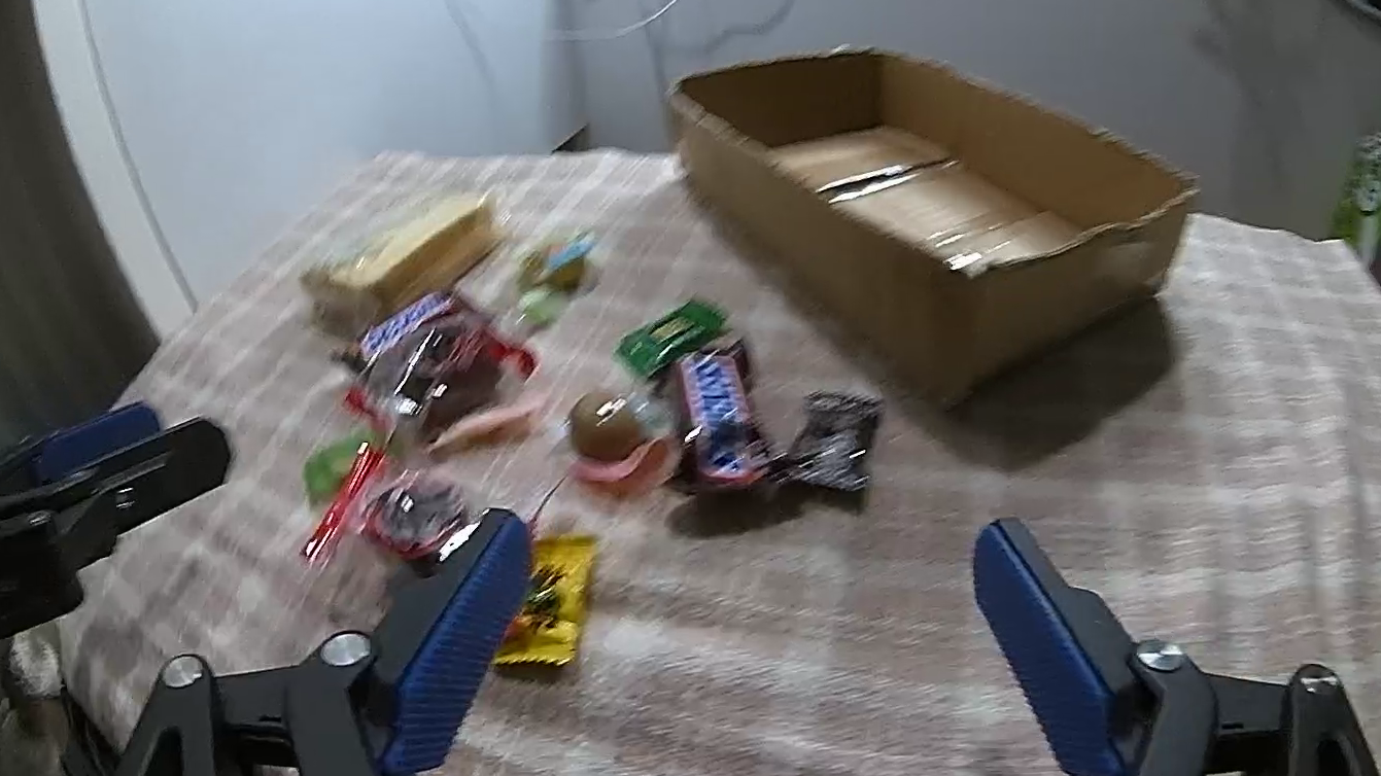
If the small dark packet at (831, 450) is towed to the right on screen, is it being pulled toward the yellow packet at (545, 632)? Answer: no
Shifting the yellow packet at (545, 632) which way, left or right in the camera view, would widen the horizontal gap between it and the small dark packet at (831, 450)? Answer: left
